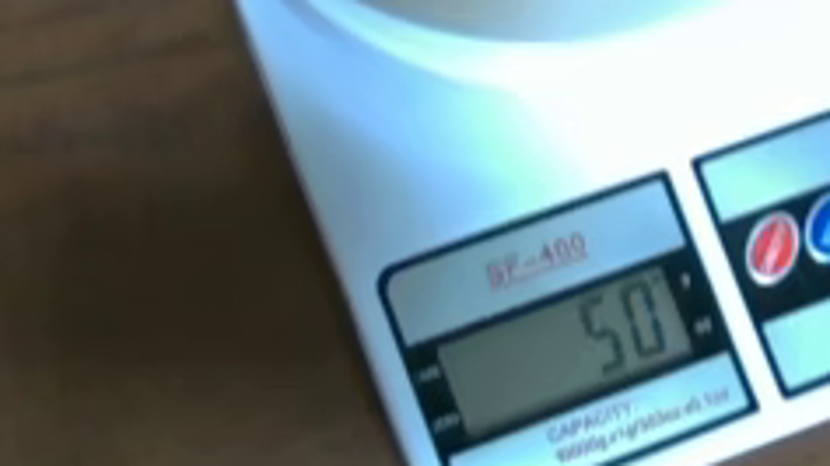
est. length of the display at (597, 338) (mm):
51
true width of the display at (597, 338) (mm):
20
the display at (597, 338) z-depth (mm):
240
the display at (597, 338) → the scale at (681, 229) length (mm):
30
